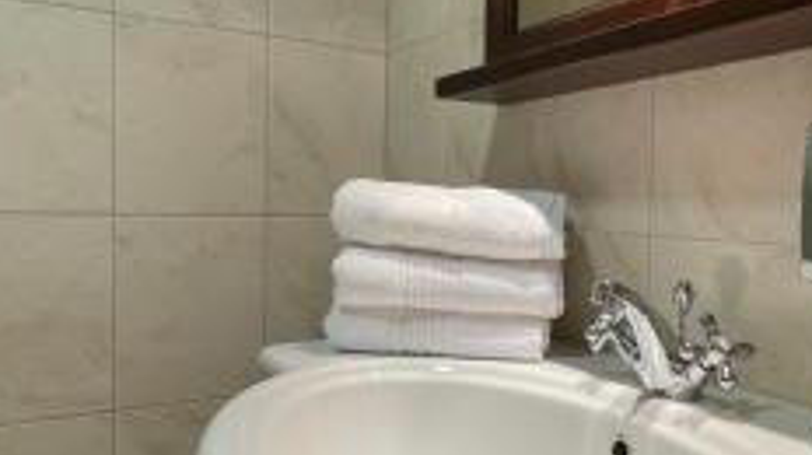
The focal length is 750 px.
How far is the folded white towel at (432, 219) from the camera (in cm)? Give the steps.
Opposite edges: (329, 210), (564, 232)
Actual size ≈ 27.7 cm
Size in pixels = √((564 - 329)² + (232 - 210)²) = 236 px
Depth = focal length · actual size / size in pixels = 750 · 27.7 / 236 = 88.0 cm
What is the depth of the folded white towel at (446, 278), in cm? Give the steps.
Opposite edges: (332, 275), (563, 290)
Actual size ≈ 27.2 cm
Size in pixels = √((563 - 332)² + (290 - 275)²) = 231 px
Depth = focal length · actual size / size in pixels = 750 · 27.2 / 231 = 88.3 cm
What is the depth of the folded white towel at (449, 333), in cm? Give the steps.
Opposite edges: (323, 327), (549, 341)
Actual size ≈ 27.0 cm
Size in pixels = √((549 - 323)² + (341 - 327)²) = 226 px
Depth = focal length · actual size / size in pixels = 750 · 27.0 / 226 = 89.6 cm
